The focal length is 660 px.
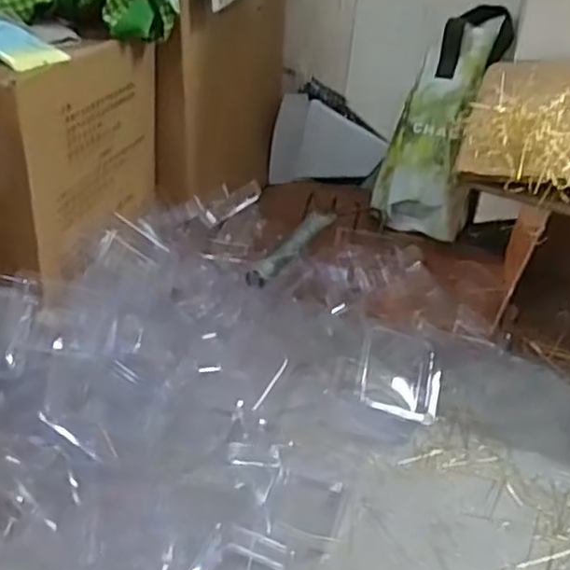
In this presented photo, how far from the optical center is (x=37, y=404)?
560mm

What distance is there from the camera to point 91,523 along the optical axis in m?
0.483

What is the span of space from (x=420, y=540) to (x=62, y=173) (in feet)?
1.472

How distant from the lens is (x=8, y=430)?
542 millimetres

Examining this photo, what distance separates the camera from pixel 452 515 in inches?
20.89

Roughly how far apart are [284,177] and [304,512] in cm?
69.2

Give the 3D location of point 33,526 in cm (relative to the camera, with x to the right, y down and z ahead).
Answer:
(-18.2, 17.4, 46.6)

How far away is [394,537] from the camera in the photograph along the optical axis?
0.507 meters

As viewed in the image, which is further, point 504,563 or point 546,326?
point 546,326

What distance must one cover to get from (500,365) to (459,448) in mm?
145

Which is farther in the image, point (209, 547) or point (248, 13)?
point (248, 13)

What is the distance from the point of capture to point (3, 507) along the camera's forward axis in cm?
46.5

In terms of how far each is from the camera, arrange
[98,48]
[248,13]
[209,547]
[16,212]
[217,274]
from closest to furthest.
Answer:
[209,547] < [16,212] < [98,48] < [217,274] < [248,13]

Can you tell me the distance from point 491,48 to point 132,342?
629mm

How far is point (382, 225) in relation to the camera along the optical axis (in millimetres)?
972

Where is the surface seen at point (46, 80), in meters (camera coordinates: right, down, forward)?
(-0.208, -0.178, 0.562)

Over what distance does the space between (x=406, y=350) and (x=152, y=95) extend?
1.374ft

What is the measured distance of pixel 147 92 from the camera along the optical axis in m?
0.771

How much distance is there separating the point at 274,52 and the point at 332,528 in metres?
0.759

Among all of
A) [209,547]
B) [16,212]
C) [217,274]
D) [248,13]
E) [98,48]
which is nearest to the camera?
[209,547]

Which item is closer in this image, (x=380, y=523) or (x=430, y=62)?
(x=380, y=523)

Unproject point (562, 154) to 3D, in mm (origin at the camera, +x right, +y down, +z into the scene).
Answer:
(231, -109, 565)

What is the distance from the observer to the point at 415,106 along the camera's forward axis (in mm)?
944
